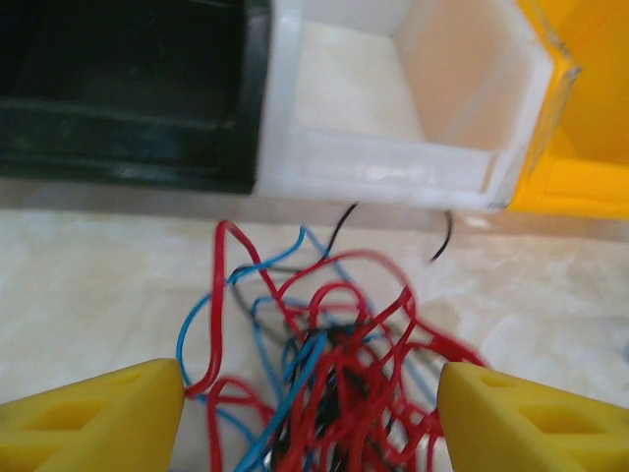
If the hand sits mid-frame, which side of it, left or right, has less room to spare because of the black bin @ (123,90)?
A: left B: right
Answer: A
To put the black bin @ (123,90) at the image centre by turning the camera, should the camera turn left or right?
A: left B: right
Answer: A
